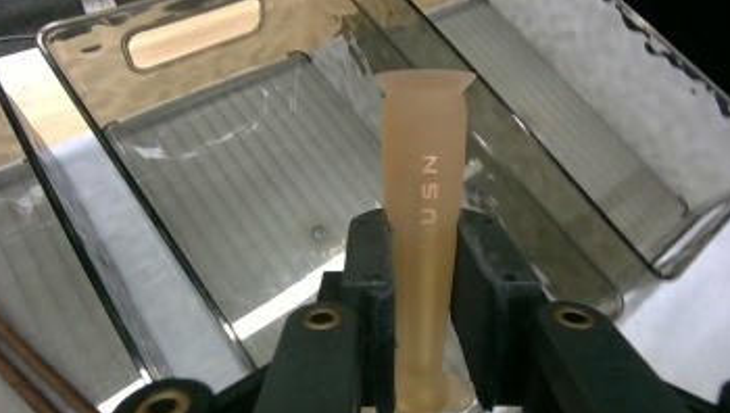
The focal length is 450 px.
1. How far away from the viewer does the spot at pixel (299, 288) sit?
~10.0 inches
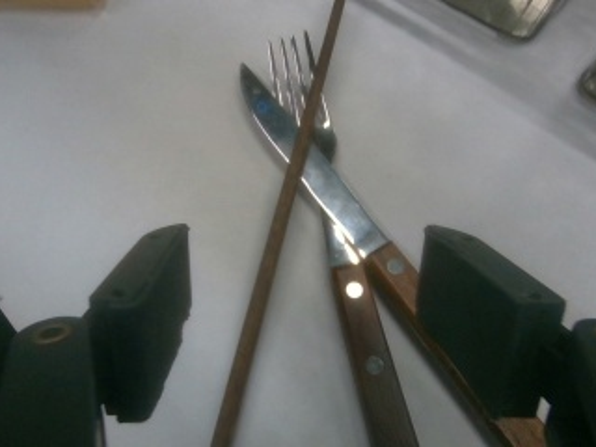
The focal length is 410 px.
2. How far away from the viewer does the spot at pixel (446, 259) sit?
~3.4 inches
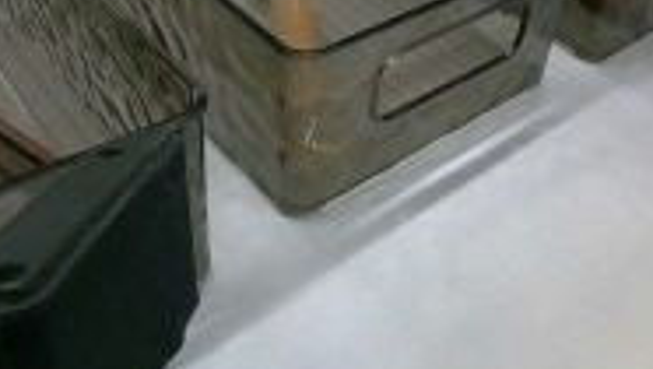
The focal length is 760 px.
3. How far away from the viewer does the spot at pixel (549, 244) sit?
~11.2 inches
